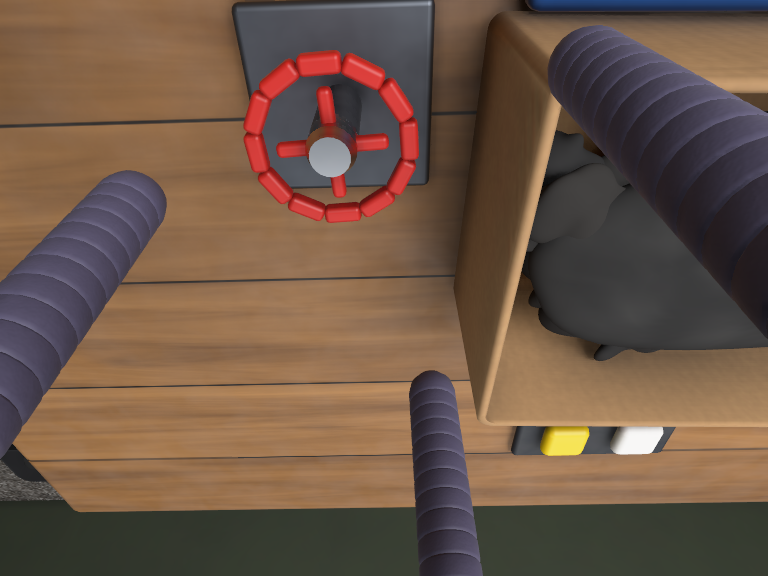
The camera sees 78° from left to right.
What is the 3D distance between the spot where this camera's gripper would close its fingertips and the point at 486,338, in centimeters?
16.2

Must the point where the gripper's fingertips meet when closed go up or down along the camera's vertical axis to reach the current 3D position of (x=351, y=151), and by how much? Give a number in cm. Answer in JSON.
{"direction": "up", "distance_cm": 5.5}

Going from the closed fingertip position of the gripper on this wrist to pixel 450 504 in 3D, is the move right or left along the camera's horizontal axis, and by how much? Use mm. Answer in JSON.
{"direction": "right", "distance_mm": 20}

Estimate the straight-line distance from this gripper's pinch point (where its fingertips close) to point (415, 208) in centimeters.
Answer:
23.4

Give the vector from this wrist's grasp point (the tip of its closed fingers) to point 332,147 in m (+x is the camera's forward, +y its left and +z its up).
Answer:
(0.103, 0.025, 0.056)

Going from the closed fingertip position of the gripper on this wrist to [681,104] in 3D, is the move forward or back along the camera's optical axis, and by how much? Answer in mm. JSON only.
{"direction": "back", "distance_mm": 76}

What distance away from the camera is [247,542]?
6.784ft

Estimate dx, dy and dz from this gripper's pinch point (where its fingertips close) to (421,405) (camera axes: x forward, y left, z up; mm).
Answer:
(22, -14, -56)

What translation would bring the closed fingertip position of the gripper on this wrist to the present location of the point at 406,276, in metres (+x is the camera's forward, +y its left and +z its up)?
(0.270, -0.021, -0.006)

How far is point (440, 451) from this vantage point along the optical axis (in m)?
0.146

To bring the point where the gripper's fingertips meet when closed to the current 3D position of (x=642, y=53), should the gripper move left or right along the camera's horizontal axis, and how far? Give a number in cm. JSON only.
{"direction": "right", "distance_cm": 4.5}

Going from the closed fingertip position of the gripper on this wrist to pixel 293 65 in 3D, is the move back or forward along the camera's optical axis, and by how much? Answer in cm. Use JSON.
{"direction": "forward", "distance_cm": 9.0}

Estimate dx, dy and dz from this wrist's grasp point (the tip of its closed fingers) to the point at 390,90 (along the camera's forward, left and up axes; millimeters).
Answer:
(96, -5, 83)

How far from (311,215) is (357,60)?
0.296ft

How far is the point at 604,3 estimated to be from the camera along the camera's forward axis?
26.2 cm

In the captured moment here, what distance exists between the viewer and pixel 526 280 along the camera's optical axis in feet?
1.322

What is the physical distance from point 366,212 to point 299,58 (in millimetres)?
89

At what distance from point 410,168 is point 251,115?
0.088 metres

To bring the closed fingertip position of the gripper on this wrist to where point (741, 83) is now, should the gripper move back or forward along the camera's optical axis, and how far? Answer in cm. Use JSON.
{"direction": "forward", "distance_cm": 3.6}

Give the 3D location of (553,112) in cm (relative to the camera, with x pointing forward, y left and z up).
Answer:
(18.2, -6.5, 6.8)
